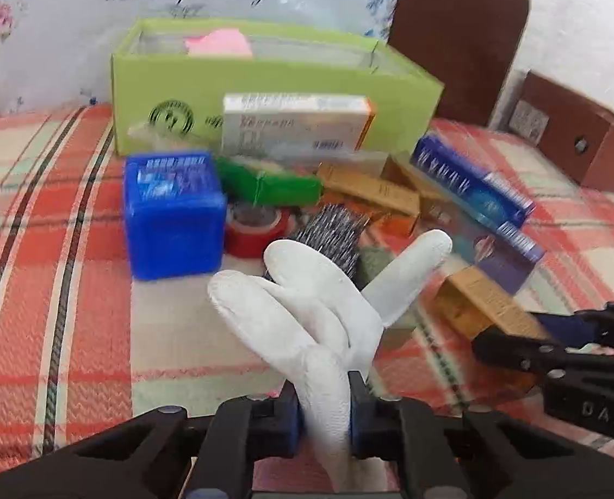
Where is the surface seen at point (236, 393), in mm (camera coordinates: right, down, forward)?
(-33, 66, 176)

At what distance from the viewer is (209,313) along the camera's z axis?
21.0cm

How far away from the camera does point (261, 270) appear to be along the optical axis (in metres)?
0.24

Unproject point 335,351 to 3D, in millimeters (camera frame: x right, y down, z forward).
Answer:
(10, 37, 145)

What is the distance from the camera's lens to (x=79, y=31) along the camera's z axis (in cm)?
34.0

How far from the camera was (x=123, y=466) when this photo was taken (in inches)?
2.48

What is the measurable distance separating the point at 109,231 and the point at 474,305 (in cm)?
23.1

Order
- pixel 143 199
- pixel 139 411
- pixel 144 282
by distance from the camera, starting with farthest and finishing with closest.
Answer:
pixel 144 282
pixel 143 199
pixel 139 411

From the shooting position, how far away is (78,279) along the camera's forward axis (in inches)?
8.21

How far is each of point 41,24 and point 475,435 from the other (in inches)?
19.49

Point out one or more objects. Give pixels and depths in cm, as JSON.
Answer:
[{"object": "limp white fabric glove", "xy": [315, 306], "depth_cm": 15.5}, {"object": "glossy blue cube box", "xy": [173, 213], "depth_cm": 19.5}, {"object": "wiry steel scourer", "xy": [334, 238], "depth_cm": 21.8}, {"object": "red tape roll", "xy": [258, 230], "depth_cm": 24.2}]

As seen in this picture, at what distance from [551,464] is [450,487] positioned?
0.070ft

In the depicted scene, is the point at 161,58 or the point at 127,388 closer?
the point at 127,388

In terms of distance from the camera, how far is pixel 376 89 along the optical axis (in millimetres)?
316

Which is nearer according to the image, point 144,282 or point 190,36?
point 144,282

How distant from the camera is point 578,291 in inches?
11.69

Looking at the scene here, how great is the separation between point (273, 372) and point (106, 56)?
39.0cm

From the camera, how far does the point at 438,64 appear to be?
0.48 m
